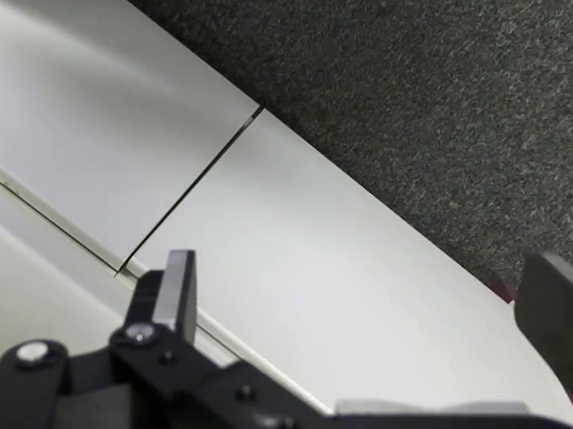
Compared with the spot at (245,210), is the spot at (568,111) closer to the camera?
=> no
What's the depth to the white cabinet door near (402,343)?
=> 27.0 in
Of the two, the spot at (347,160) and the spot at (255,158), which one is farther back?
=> the spot at (347,160)
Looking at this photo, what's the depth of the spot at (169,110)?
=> 30.5 in
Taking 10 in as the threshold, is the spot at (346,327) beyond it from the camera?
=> yes
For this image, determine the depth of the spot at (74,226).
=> 17.1 in
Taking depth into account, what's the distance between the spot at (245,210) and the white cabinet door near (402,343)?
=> 8.7 in
